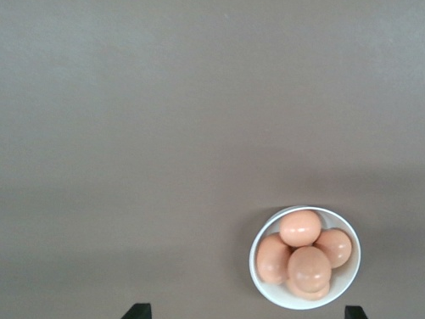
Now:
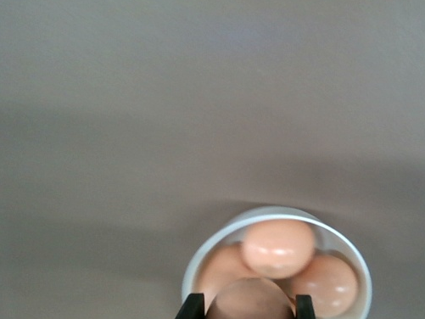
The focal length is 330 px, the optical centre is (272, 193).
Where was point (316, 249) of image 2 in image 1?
[322, 229]
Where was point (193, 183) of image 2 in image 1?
[240, 201]
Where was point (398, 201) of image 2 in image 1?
[367, 189]
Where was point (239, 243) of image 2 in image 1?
[275, 232]
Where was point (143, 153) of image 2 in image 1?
[207, 189]
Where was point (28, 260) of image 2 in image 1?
[141, 271]
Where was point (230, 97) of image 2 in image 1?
[254, 146]
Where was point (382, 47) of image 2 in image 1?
[337, 101]
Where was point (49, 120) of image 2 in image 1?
[149, 179]
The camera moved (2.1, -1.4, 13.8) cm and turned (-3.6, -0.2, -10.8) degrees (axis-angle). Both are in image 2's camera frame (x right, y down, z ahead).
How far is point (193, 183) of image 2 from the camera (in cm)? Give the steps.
Match in image 1: (240, 201)
Lens distortion: small
With the camera's turn undone = (240, 201) rotated by (3.6, 0.2, 10.8) degrees = (242, 174)
Parallax in x = 242 − 193 = 49 px
Pixels from centre = 242 − 272 = -30 px
Depth = (focal length × move right − pixels from centre × move ahead) / parallax = (330 × 2.1 − (-30) × 13.8) / 49 = (693 − (-414)) / 49 = 1107 / 49 = 22.6 cm
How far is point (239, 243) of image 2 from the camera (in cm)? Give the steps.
Match in image 1: (275, 232)
Lens distortion: small
With the camera's turn undone = (275, 232) rotated by (3.6, 0.2, 10.8) degrees = (271, 211)
Parallax in x = 271 − 239 = 32 px
Pixels from centre = 271 − 272 = -1 px
Depth = (focal length × move right − pixels from centre × move ahead) / parallax = (330 × 2.1 − (-1) × 13.8) / 32 = (693 − (-13.8)) / 32 = 706.8 / 32 = 22.1 cm
